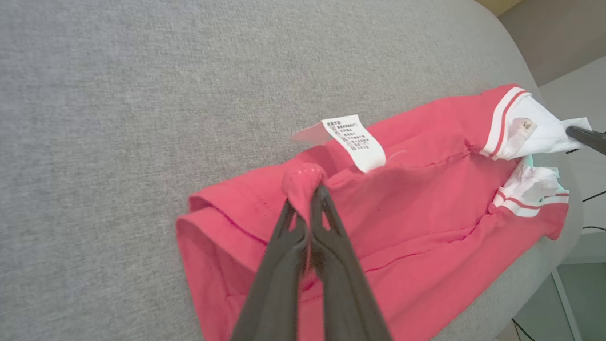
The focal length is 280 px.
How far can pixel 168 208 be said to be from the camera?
0.139m

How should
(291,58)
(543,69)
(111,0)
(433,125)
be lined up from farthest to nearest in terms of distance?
(543,69) > (433,125) > (291,58) > (111,0)

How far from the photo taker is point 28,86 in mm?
124

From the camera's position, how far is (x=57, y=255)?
114mm

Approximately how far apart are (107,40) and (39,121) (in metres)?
0.055

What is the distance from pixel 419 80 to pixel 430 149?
8.8cm

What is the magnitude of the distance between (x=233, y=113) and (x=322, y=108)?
6.7cm

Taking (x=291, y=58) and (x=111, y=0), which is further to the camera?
(x=291, y=58)

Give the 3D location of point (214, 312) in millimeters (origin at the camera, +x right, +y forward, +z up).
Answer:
(-43, 134, -69)

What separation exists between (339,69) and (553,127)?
0.847 feet

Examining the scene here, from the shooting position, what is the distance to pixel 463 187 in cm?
26.0

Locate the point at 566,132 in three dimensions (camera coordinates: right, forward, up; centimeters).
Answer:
(29.4, 29.5, 4.3)

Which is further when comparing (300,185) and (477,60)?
(477,60)

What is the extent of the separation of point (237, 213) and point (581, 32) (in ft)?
3.074

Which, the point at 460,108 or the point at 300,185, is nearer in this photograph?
the point at 300,185

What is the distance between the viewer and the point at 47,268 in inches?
4.39

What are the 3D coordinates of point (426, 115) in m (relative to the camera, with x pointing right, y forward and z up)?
(0.109, 0.244, 0.049)

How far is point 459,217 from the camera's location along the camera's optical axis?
0.816 ft

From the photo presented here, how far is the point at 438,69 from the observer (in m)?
0.304

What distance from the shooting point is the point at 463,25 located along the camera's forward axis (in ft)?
1.315

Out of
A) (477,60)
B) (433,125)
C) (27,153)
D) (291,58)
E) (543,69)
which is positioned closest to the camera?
(27,153)

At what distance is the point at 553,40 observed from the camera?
677mm

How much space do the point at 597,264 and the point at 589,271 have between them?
0.031m
